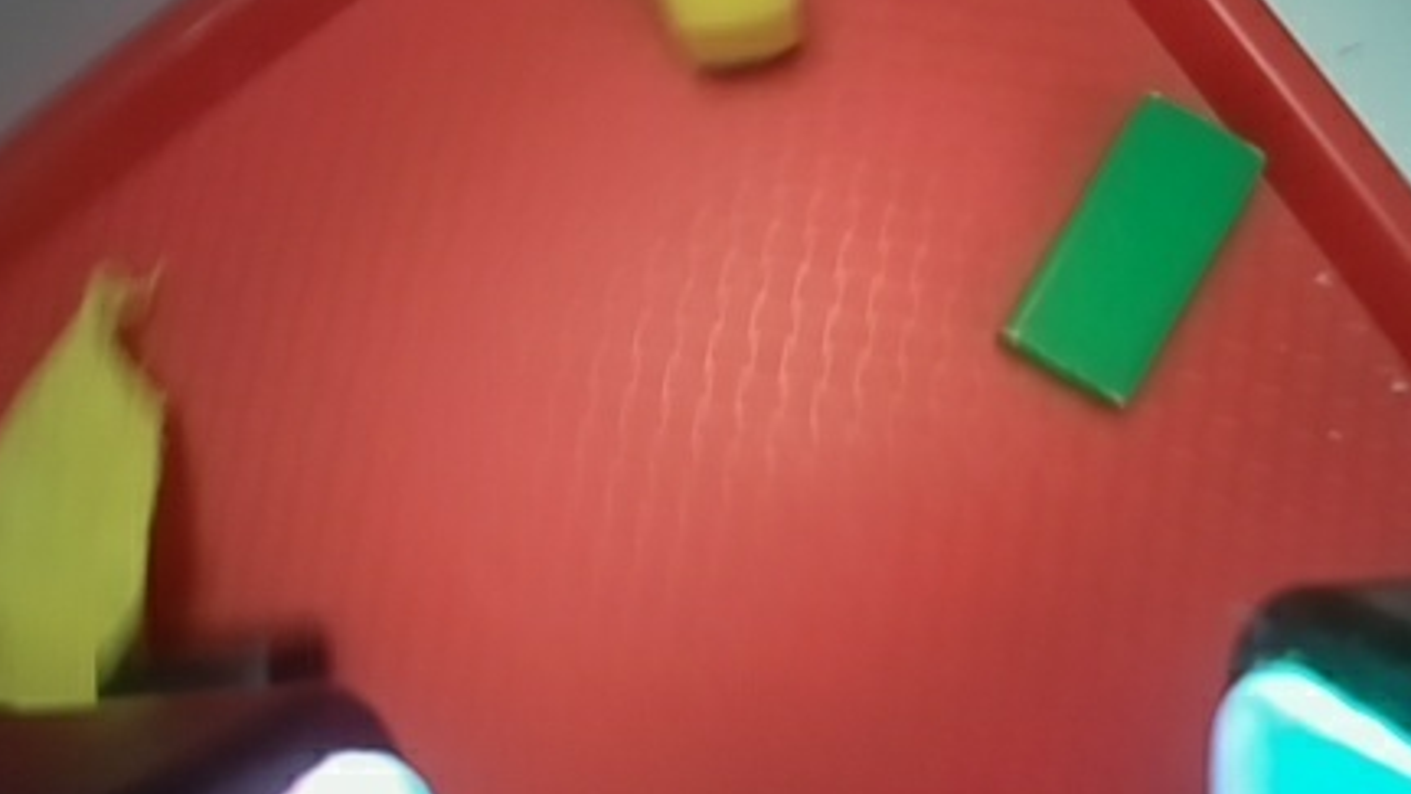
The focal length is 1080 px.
the red tray at column 586, row 374 depth ... 24.2 cm
the green block at column 1108, row 292 depth ... 22.5 cm
required jaw opening for the green block at column 1108, row 292 ... 2.9 cm
the green block at column 1108, row 292 long side ... 6.3 cm
